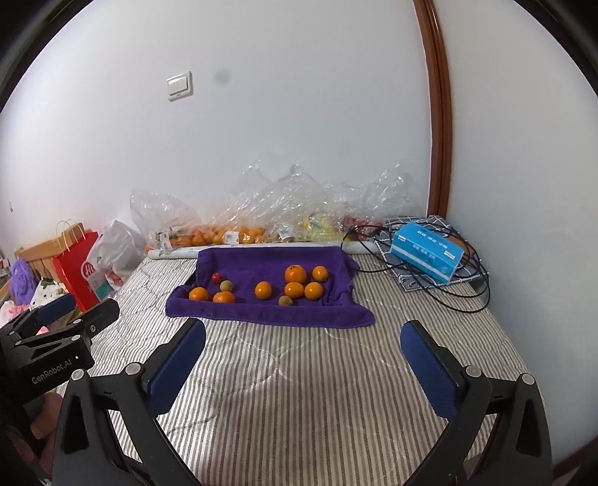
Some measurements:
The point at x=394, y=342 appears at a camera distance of 335 millimetres.
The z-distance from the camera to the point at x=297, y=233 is 581 millimetres.
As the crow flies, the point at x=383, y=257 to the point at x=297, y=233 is 220 millimetres.
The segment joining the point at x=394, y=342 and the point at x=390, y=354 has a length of 28 millimetres.
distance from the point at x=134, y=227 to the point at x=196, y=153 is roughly 402 millimetres
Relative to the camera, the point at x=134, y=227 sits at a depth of 715 millimetres.
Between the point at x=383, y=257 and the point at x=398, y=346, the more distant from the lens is the point at x=383, y=257.
